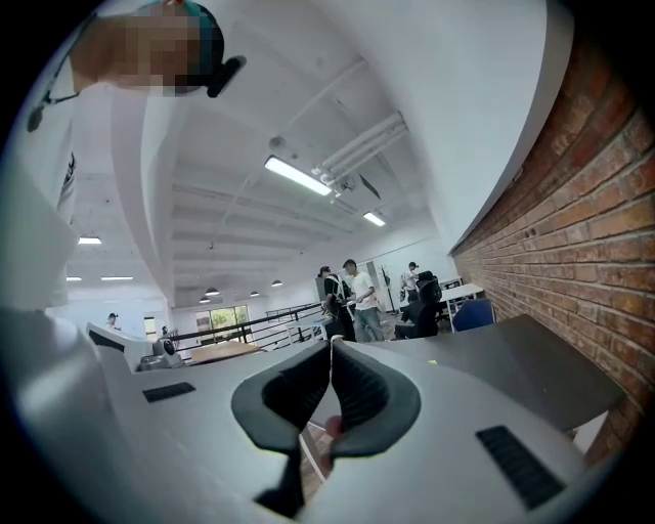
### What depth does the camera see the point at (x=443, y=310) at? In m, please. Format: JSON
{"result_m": 3.1}

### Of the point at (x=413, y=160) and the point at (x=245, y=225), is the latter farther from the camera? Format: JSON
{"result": true}

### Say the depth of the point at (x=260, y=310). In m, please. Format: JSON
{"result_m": 5.9}

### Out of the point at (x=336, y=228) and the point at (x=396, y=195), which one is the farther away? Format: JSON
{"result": "point at (x=336, y=228)"}

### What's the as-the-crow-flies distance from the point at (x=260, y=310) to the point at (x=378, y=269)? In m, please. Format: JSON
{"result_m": 5.1}

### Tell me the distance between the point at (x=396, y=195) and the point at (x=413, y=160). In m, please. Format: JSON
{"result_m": 1.5}

